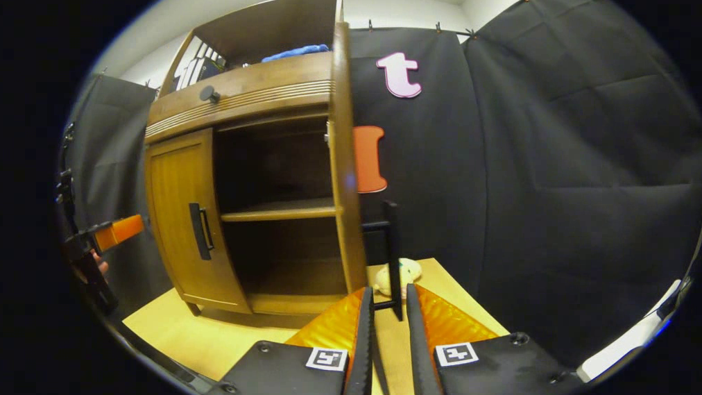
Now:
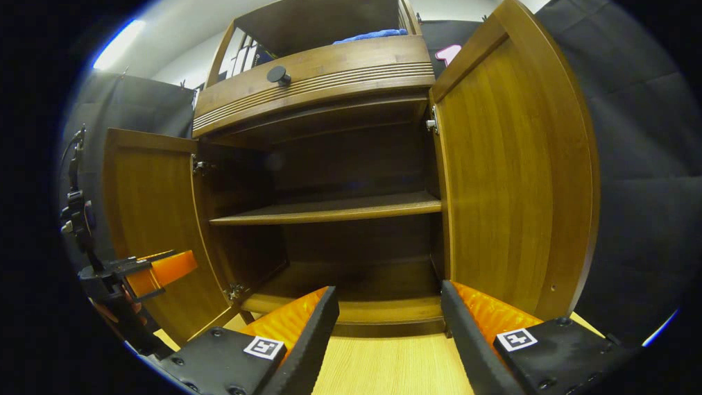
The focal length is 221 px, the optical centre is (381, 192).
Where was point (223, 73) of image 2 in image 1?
[176, 81]
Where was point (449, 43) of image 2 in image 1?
[392, 51]
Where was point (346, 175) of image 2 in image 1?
[276, 179]
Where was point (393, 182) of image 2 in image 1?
[318, 186]
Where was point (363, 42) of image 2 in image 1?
[282, 61]
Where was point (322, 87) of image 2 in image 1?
[244, 105]
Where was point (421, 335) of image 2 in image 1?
hidden
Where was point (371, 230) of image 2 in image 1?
[299, 231]
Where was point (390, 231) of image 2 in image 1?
[316, 232]
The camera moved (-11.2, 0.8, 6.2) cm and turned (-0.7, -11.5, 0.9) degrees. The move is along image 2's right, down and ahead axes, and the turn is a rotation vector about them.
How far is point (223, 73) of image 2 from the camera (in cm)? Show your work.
Same point in image 1: (176, 81)
Lens distortion: too large to triangulate
Estimated depth ≈ 44.3 cm
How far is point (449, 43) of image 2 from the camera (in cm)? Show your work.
Same point in image 1: (392, 51)
Lens distortion: too large to triangulate
Estimated depth ≈ 89.0 cm
